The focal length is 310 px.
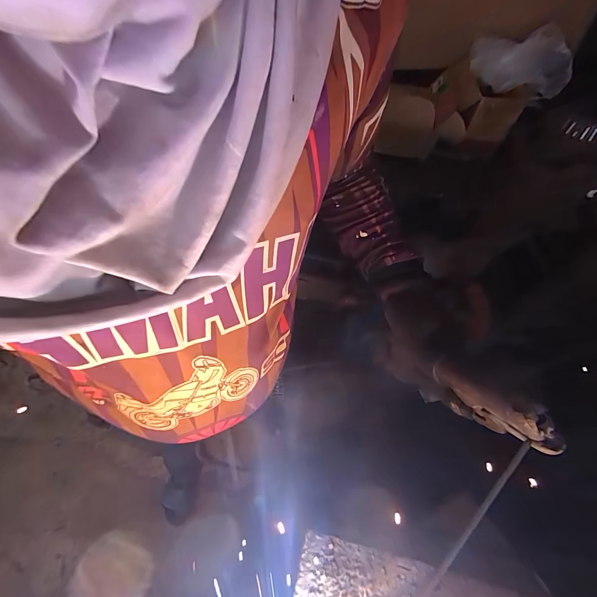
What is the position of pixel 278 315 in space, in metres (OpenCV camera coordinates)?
(-0.019, 0.017, 0.299)

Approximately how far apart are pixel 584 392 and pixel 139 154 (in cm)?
90.0

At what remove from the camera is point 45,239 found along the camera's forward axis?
0.426 ft

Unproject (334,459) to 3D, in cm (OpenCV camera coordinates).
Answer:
(12.4, 56.0, 107.0)

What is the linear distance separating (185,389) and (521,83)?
942 millimetres

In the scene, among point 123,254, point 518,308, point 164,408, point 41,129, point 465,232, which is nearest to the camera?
point 41,129

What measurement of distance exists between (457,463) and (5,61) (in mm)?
1026

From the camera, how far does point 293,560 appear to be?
2.980ft

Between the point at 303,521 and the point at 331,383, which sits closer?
the point at 303,521

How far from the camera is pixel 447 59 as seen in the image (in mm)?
806

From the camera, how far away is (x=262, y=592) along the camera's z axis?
0.86 m

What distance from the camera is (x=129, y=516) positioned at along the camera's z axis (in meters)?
1.03

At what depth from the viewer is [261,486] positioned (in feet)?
3.40

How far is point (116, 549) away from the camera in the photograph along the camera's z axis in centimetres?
97.6

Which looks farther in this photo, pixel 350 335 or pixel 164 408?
pixel 350 335

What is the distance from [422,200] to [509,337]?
1.745 feet

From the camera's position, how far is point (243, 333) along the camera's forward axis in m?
0.27

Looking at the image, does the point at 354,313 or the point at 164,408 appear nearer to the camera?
the point at 164,408

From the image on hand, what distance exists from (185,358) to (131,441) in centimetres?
114.0

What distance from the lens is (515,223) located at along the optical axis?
0.76 metres

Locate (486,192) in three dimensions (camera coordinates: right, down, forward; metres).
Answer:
(0.509, -0.288, 0.833)

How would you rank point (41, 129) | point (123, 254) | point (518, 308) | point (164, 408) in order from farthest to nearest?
point (518, 308)
point (164, 408)
point (123, 254)
point (41, 129)

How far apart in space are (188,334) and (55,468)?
1.25 m
